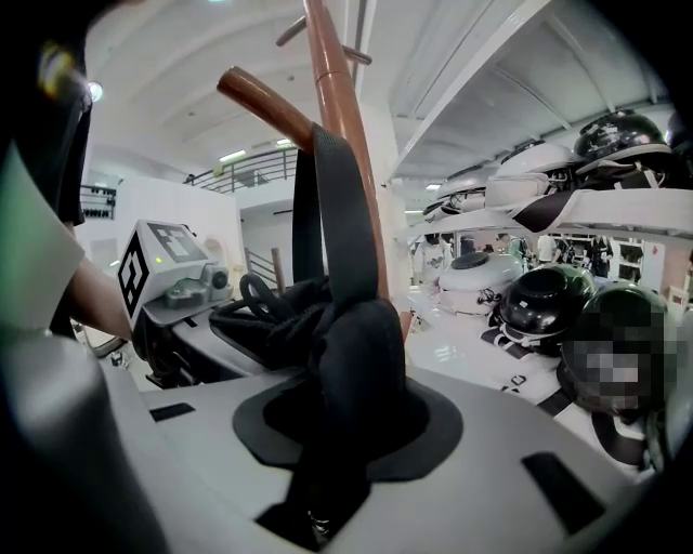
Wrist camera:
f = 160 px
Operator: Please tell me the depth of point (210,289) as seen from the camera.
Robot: 13.3 centimetres.
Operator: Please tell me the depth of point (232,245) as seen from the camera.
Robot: 213.7 centimetres.
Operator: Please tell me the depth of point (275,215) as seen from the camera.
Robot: 446.6 centimetres.
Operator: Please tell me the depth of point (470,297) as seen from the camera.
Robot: 62.9 centimetres.
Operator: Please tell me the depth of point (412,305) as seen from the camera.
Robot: 100.9 centimetres.
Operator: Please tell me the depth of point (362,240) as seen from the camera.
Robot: 8.3 centimetres.
